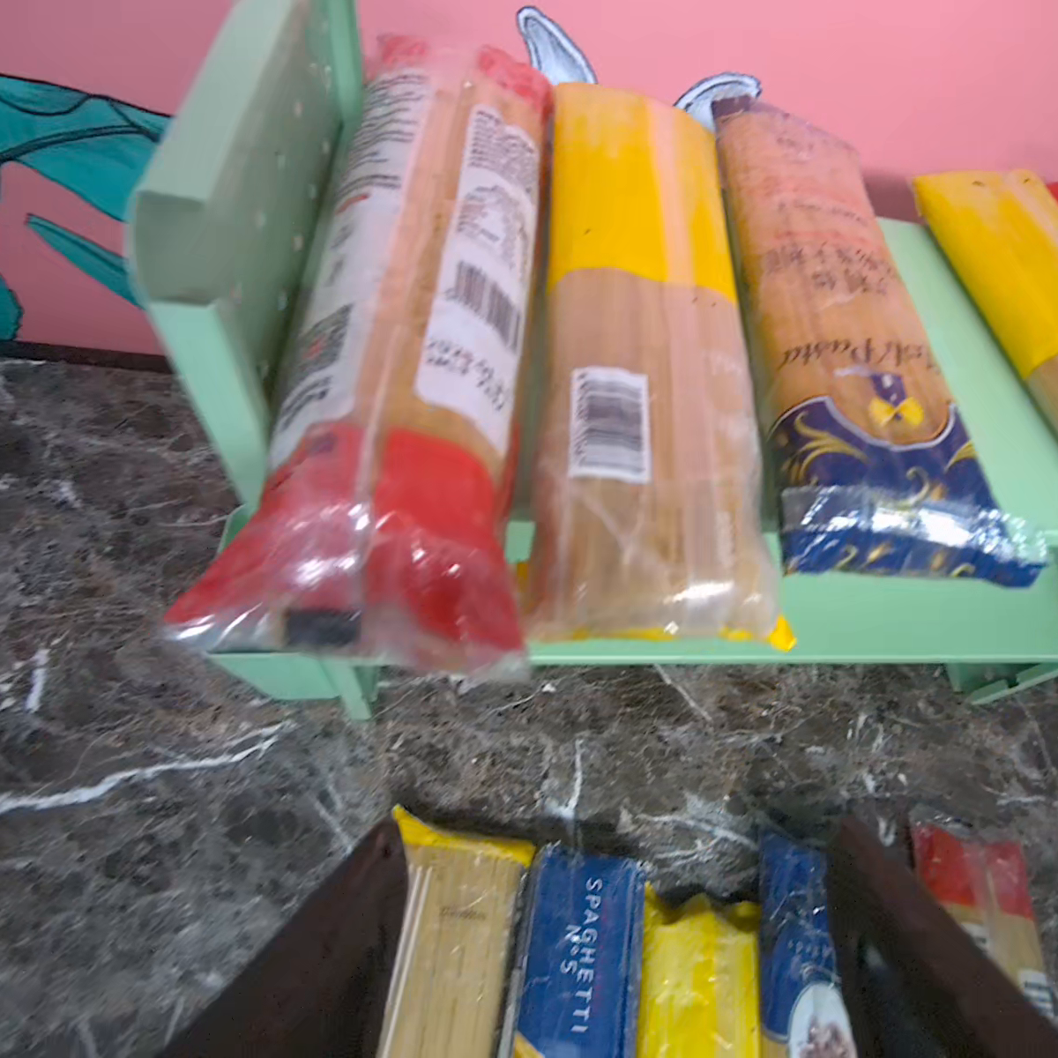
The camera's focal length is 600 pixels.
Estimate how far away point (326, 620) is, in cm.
14.0
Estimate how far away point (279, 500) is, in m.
0.14
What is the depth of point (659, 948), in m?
0.36
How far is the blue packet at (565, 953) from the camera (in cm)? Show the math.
Real span ≈ 7.0 cm
Opposite edges: (524, 950), (640, 960)
Span in the image = √((640 - 524)² + (960 - 950)²) = 116 px
Distance = focal length × real span / span in the image = 600 × 7.0 / 116 = 36.2 cm
